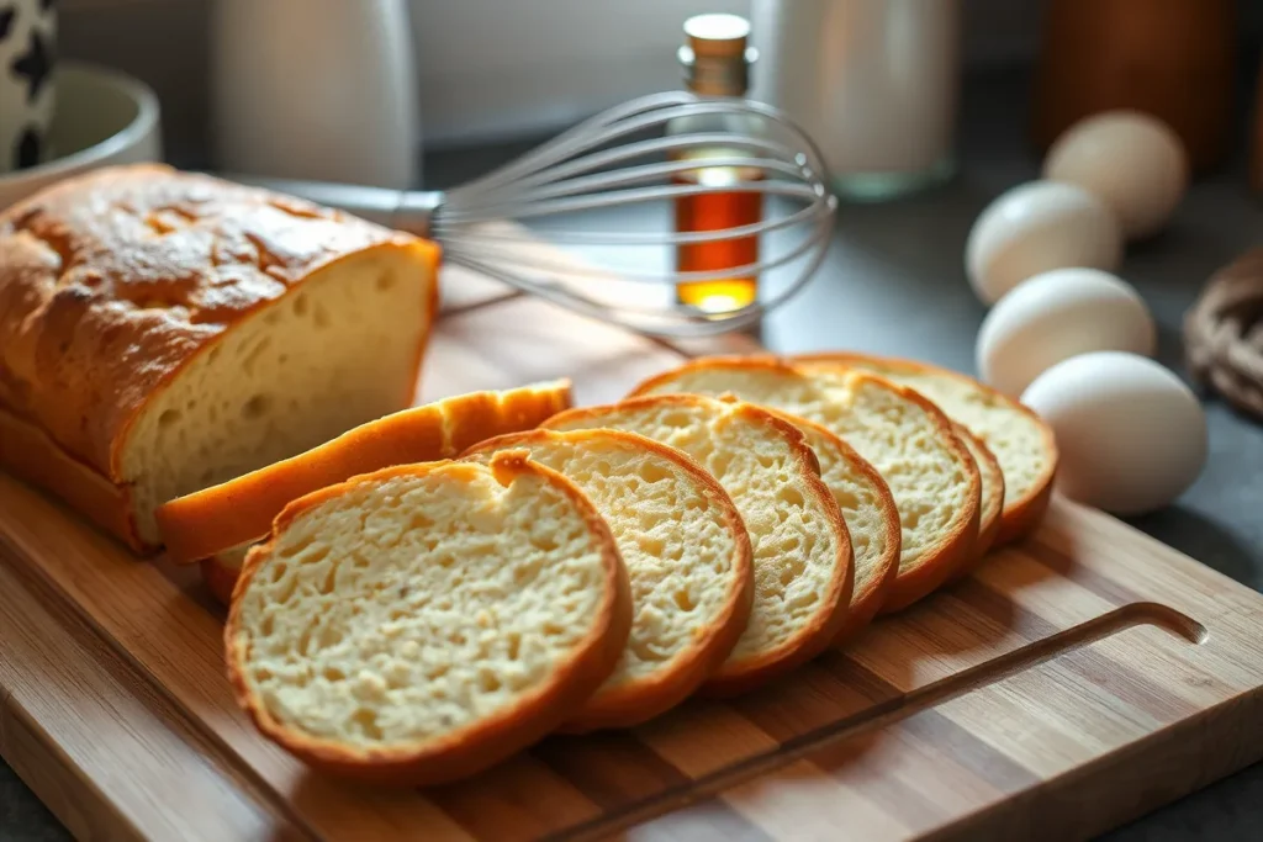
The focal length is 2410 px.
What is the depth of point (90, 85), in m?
0.821
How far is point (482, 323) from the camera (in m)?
0.775
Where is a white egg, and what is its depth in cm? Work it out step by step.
Pixel: (1120, 430)
Endpoints: (1047, 370), (1188, 486)
Size in the image = sqrt((1188 - 1047)^2 + (486 - 370)^2) = 183 px
Actual size: about 5.1 cm
Depth = focal length * actual size / size in the image = 2410 * 5.1 / 183 = 67.2 cm
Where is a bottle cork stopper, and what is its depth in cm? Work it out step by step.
Pixel: (717, 54)
Endpoints: (714, 14), (720, 95)
Size in the image = sqrt((720 - 714)^2 + (95 - 14)^2) = 81 px
Actual size: about 2.6 cm
Depth = focal length * actual size / size in the image = 2410 * 2.6 / 81 = 77.4 cm
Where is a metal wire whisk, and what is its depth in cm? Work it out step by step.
Pixel: (622, 181)
Endpoints: (258, 181), (834, 202)
Size in the image = sqrt((834 - 258)^2 + (202 - 181)^2) = 576 px
Actual size: about 18.6 cm
Depth = focal length * actual size / size in the image = 2410 * 18.6 / 576 = 77.8 cm
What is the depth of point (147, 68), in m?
0.880
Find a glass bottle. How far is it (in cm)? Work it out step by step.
Pixel: (720, 208)
Endpoints: (715, 14), (718, 310)
Size in the image = sqrt((718 - 715)^2 + (310 - 14)^2) = 296 px
Actual size: about 9.6 cm
Depth = focal length * actual size / size in the image = 2410 * 9.6 / 296 = 78.2 cm
